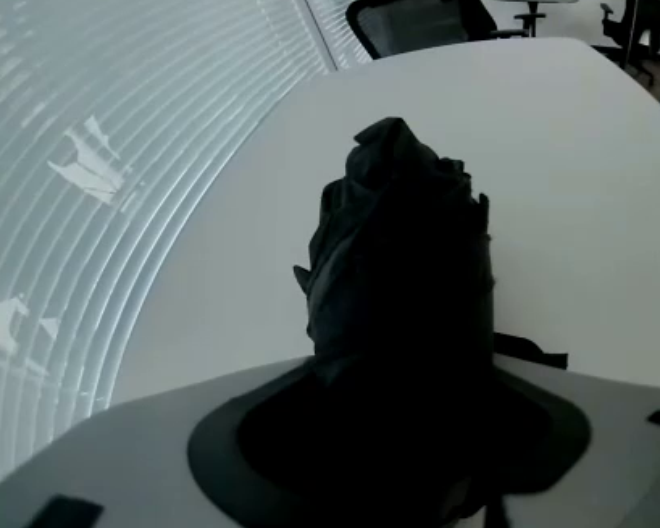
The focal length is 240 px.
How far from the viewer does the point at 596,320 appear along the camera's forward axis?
8.6 centimetres

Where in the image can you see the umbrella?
(404, 236)

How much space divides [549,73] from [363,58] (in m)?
0.83

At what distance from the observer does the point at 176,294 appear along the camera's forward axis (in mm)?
312

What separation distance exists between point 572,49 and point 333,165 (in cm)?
44.2

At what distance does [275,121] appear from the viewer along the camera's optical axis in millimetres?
429

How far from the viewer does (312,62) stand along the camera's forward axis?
22.81 inches

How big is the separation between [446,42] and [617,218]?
108.8cm

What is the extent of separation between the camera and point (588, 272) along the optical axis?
3.83 inches

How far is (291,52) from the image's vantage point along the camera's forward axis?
51.4 cm

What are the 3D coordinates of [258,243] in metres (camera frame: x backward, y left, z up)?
(-0.265, 0.076, 0.022)

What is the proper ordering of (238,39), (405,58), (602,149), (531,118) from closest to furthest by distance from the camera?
1. (602,149)
2. (531,118)
3. (405,58)
4. (238,39)

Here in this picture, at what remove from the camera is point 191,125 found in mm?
367

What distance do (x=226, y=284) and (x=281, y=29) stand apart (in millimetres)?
633

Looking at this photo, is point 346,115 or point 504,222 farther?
point 346,115

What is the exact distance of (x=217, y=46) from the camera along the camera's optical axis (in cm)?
36.2

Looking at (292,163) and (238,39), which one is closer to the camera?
(292,163)

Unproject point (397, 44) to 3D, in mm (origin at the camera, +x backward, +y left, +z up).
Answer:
(-715, -216, 863)
